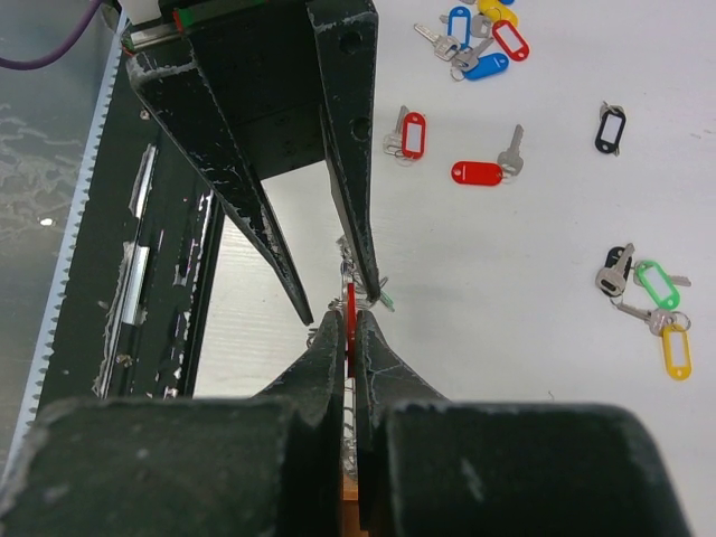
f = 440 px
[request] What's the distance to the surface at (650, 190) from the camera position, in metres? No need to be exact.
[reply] Looks like 0.42 m.
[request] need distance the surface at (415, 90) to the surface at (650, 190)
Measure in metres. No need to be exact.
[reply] They're about 0.25 m apart.
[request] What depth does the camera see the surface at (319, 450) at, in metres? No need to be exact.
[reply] About 0.05 m.
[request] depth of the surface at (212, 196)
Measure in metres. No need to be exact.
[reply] Estimated at 0.40 m.
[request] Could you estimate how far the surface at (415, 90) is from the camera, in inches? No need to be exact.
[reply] I'd estimate 17 in.
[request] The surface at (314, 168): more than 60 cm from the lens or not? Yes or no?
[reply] no
